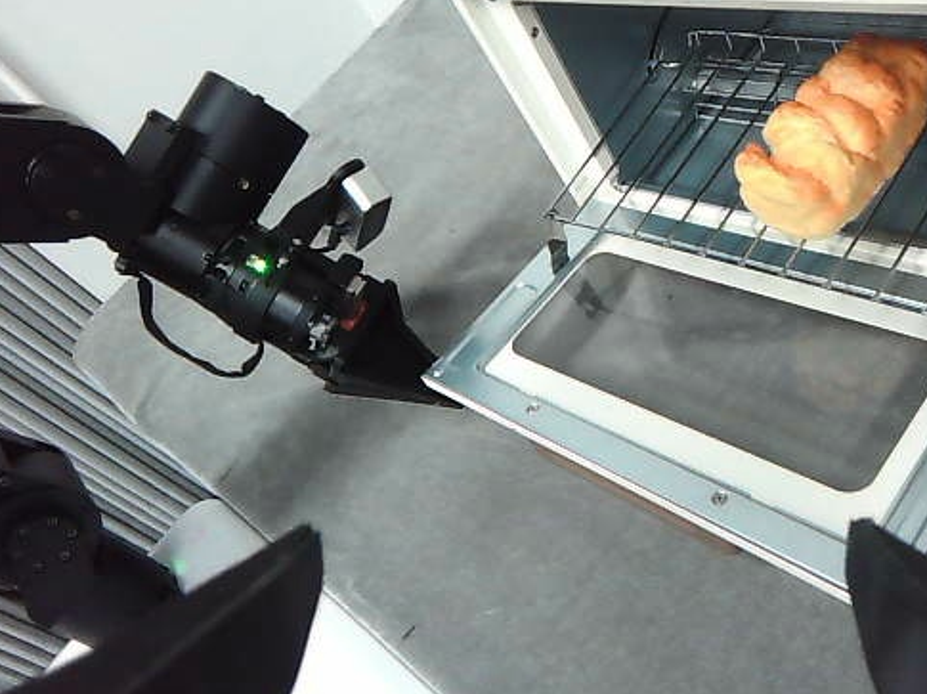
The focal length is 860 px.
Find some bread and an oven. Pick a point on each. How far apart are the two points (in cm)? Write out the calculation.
Bread: at (855, 121), depth ≈ 38.0 cm
Oven: at (778, 389), depth ≈ 46.3 cm
Gap in the image plane ≈ 12.3 cm
Depth gap = 46.3 − 38.0 = 8.3 cm
Distance = √(gap in the image plane² + depth gap²) = √(12.3² + 8.3²) = 14.8 cm
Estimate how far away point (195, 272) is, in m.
0.459
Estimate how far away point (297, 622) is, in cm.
11.3
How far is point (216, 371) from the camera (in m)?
0.647
